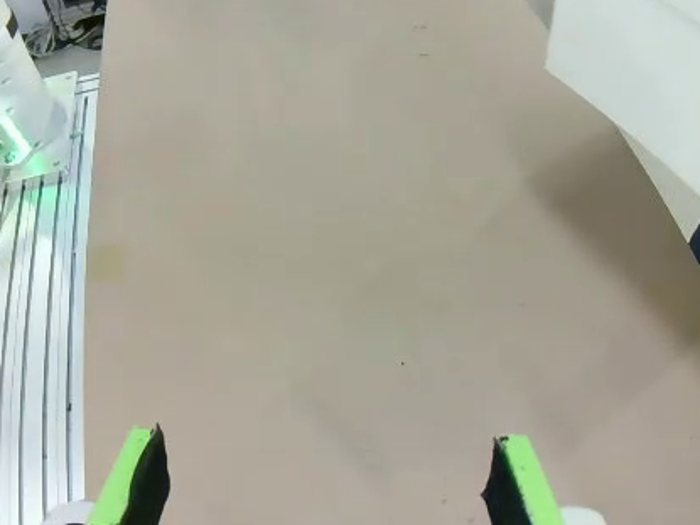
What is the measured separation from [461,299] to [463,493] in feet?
0.566

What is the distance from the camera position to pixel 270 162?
0.620 metres

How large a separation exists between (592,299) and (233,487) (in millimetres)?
356

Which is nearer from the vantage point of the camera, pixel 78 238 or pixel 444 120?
pixel 444 120

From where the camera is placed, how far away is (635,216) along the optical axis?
1.907 feet

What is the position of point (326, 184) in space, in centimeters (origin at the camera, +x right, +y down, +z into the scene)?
(-2.3, -7.8, 60.2)

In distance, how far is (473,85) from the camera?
0.689 meters

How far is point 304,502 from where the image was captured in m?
0.431

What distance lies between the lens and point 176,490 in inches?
17.05

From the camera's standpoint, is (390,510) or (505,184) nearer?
(390,510)

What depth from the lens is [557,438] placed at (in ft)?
1.495

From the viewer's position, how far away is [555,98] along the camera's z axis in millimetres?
677

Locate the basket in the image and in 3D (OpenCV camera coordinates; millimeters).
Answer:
(690, 61), at (276, -156, 407)

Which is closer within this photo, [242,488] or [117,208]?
[242,488]

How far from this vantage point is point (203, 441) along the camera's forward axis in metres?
0.457

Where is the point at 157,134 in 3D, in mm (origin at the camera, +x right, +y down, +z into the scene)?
(-218, -147, 648)

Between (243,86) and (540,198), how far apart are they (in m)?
0.366

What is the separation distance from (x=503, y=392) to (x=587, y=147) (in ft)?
1.030
